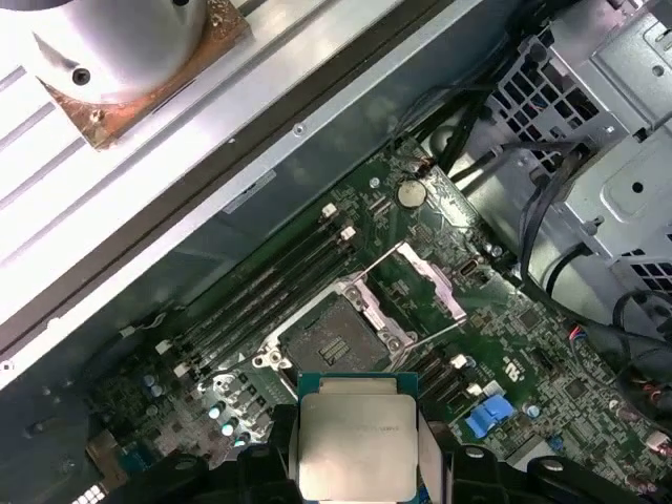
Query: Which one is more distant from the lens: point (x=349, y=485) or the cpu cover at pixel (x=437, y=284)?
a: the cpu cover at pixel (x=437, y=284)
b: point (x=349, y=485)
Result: a
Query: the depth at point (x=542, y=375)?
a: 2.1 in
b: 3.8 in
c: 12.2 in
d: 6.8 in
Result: c
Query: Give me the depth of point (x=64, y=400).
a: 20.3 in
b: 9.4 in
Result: b
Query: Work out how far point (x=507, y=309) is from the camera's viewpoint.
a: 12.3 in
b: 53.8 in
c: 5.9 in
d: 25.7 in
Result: a
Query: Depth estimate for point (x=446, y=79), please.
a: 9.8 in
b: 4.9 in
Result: a
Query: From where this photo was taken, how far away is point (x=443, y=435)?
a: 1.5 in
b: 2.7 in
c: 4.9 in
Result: c
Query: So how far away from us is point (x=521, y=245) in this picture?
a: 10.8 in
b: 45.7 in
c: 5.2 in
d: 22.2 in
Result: a
